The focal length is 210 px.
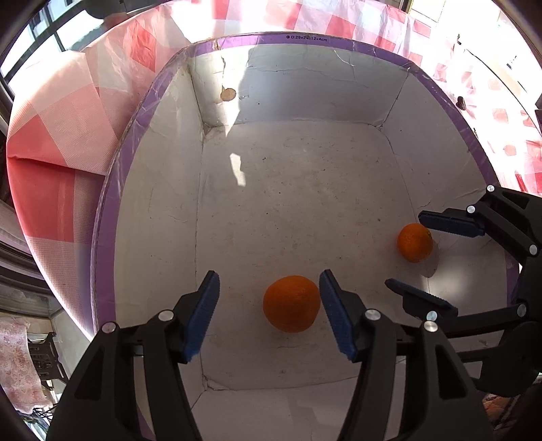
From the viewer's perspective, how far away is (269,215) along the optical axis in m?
0.201

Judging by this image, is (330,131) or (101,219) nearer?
(101,219)

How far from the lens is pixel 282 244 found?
0.628 feet

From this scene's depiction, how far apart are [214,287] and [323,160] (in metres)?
0.180

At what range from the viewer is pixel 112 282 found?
0.074m

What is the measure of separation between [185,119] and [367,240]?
210 millimetres

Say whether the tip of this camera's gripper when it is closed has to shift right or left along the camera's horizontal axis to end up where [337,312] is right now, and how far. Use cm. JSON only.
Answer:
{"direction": "right", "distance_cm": 3.1}

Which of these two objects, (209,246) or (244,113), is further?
(244,113)

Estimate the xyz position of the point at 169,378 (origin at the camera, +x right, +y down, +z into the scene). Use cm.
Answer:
(-3.1, 4.8, 4.6)

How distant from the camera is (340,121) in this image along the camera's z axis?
24.1cm

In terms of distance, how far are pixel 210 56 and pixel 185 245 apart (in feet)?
0.586

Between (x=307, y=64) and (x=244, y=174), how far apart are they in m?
0.140

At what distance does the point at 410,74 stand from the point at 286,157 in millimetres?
182

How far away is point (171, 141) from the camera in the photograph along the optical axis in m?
0.142

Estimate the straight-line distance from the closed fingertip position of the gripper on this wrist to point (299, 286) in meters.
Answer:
0.022

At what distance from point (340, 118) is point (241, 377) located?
31.1 centimetres

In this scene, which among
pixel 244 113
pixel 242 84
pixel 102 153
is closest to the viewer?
pixel 102 153

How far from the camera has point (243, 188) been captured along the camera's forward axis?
210mm

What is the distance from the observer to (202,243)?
191mm

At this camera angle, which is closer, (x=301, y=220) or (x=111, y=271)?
(x=111, y=271)

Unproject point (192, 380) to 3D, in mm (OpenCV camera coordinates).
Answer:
(-64, 129, 128)

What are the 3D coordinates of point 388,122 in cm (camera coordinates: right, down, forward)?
(15.7, -13.4, 22.3)

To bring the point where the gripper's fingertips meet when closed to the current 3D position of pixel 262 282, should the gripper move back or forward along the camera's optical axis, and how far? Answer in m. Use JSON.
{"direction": "forward", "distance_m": 0.049}

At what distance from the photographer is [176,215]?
0.158 m

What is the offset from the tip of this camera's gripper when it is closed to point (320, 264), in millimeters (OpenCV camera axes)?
(46, 3, 55)

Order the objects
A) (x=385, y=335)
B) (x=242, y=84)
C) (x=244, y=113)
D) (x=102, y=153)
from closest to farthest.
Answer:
1. (x=385, y=335)
2. (x=102, y=153)
3. (x=242, y=84)
4. (x=244, y=113)

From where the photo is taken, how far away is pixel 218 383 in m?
0.146
